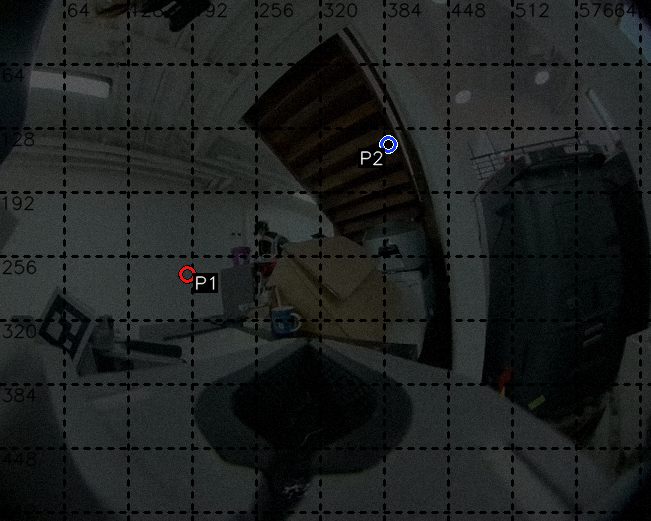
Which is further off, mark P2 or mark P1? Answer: Mark P1 is the more distant one.
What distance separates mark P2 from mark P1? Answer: That's roughly 291cm.
